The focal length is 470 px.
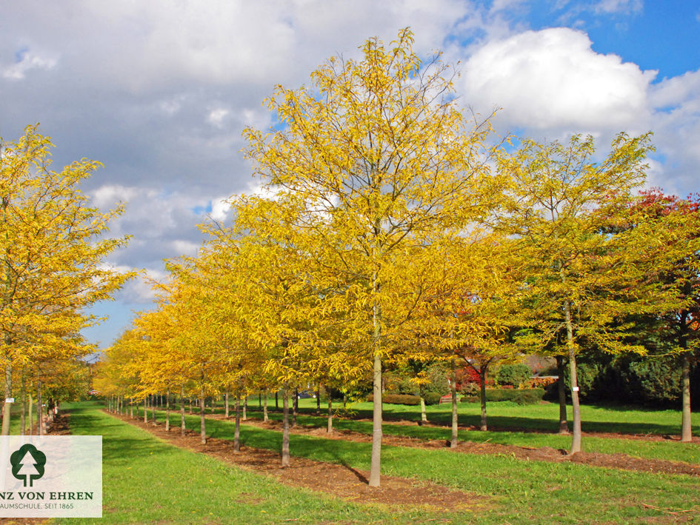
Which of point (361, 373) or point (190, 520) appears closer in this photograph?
point (190, 520)

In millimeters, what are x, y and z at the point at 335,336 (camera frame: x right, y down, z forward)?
(-300, 1563, 10012)

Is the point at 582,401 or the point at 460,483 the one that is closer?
the point at 460,483

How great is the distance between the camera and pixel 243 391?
54.2ft

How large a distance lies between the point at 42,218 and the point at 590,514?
1094cm

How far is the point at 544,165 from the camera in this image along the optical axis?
1374 cm

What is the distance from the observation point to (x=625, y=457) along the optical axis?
11506 mm

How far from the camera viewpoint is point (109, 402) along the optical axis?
59.4m

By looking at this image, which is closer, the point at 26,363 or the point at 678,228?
the point at 26,363

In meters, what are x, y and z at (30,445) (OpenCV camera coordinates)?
(-7.70, 4.40, 11.25)

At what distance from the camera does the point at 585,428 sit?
20.2 metres

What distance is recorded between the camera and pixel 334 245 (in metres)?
8.82

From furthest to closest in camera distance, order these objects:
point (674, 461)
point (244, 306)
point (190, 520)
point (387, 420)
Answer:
point (387, 420) > point (674, 461) > point (244, 306) > point (190, 520)

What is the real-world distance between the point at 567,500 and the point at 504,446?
8038mm

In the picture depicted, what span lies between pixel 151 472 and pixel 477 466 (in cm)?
814

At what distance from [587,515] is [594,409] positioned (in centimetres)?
2834

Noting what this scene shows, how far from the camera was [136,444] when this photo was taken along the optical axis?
19.1 meters

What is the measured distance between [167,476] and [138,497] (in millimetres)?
2528

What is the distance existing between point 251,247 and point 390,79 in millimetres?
4243

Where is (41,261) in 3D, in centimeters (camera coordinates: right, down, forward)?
(-619, -3, 937)

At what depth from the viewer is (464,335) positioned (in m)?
9.32

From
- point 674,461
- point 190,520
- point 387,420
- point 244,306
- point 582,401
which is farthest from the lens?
point 582,401

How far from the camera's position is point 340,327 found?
30.7 ft
